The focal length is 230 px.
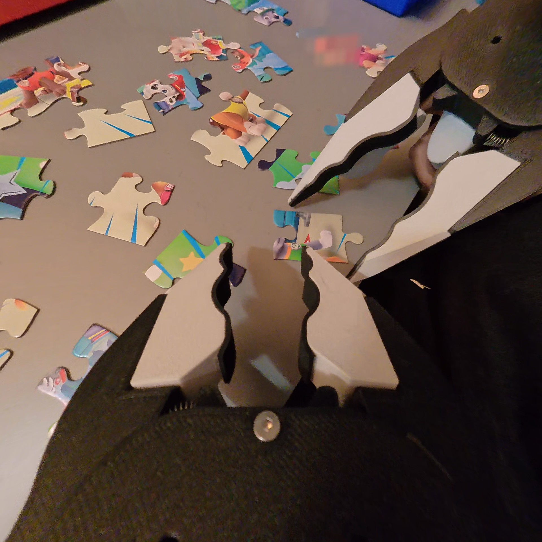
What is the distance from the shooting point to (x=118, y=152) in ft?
0.645

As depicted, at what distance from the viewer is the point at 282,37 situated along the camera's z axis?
27.5 cm

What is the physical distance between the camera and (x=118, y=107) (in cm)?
21.5

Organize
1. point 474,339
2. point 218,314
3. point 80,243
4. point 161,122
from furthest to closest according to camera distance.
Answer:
point 161,122 > point 80,243 > point 474,339 > point 218,314

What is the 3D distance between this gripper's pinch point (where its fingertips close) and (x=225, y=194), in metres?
0.074

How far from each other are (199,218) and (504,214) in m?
0.231

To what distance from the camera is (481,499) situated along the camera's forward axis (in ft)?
0.143

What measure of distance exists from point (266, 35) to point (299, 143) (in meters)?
0.175

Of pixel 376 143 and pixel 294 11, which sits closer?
pixel 376 143

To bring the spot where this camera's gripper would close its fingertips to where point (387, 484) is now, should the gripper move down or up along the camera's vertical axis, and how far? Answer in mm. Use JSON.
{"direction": "down", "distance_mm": 54}

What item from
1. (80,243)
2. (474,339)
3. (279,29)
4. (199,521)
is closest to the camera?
(199,521)

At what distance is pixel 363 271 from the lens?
15.0cm

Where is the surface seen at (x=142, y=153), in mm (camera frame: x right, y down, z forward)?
(-112, -103, 198)

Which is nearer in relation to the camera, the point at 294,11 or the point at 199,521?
the point at 199,521

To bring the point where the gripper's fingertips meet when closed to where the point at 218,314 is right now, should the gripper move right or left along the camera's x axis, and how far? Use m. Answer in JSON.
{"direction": "left", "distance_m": 0.019}

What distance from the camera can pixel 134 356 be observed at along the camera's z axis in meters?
0.069

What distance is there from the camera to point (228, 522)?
0.125 feet

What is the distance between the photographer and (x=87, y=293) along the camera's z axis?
15.4 cm

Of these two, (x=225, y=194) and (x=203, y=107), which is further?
(x=203, y=107)

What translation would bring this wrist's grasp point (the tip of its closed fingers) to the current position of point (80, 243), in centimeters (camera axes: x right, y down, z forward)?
(-13.9, -0.6, 1.3)

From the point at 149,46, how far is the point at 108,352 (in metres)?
0.336

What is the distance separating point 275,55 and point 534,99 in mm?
258

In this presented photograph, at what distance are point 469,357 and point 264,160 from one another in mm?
209

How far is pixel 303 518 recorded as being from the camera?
1.52 inches

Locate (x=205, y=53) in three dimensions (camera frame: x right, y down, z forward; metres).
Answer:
(-0.073, -0.241, 0.252)

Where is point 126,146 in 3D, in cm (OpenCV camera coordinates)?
(-12.7, -10.9, 19.9)

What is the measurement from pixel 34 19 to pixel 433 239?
1.484 feet
